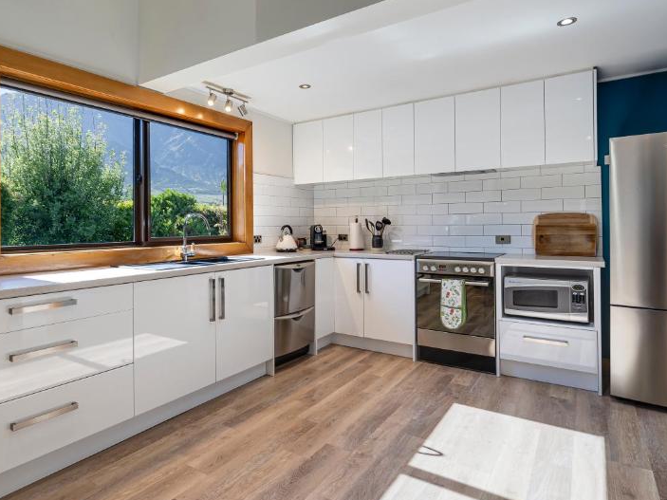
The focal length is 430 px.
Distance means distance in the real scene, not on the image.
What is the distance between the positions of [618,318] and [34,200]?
146 inches

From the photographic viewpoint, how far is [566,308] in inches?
126

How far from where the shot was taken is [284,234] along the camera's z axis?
437 centimetres

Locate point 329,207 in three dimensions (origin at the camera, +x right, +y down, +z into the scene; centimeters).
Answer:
(-6, -48, 483)

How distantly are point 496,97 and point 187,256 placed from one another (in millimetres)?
2753

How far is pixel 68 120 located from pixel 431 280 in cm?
289

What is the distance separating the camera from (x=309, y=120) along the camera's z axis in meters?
4.47

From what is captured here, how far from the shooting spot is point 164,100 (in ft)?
9.92

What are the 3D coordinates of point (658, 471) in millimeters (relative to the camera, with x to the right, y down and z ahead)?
(1478, 1013, 2162)

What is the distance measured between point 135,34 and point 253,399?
2.57 m

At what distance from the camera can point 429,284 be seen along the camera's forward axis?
11.9 feet

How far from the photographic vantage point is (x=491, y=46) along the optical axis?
281 cm

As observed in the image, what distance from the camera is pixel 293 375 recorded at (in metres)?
3.29

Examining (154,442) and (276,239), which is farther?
(276,239)

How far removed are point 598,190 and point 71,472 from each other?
13.3ft

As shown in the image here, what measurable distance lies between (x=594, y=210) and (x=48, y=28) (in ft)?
13.3

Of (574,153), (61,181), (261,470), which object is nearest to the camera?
(261,470)

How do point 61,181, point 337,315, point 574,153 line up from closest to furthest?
1. point 61,181
2. point 574,153
3. point 337,315

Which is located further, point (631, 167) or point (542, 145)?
point (542, 145)

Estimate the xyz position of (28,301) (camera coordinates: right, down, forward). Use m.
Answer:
(-1.28, 0.21, 1.69)

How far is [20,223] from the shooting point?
2.31 meters

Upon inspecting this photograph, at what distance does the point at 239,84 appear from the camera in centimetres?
331

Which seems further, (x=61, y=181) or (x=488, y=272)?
(x=488, y=272)
